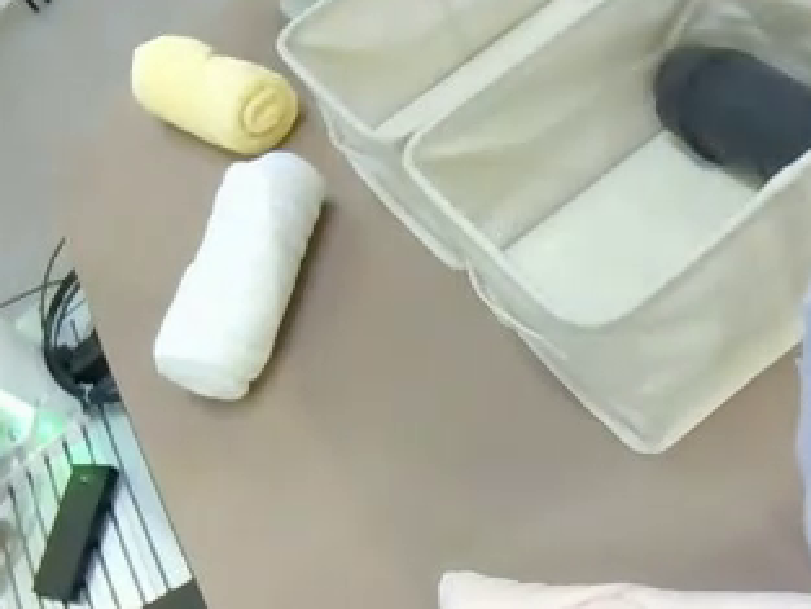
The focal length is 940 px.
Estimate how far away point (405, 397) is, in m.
0.671
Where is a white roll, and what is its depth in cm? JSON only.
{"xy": [213, 343], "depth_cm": 67.3}
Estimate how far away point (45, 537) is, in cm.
93.1
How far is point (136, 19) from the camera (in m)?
3.040
